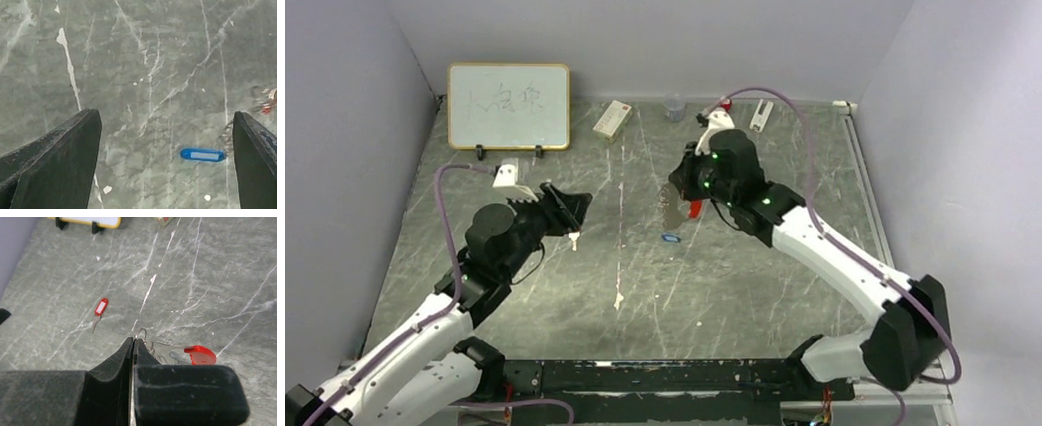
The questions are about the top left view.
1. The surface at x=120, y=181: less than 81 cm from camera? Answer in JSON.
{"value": true}
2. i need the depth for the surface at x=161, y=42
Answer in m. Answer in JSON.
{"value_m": 0.48}
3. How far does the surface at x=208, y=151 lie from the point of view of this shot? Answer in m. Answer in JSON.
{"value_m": 0.42}
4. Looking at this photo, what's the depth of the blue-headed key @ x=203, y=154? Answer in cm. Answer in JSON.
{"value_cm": 43}
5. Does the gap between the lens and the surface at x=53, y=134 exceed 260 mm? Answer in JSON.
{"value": false}
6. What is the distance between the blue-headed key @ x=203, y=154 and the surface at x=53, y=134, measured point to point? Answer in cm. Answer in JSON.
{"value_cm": 33}
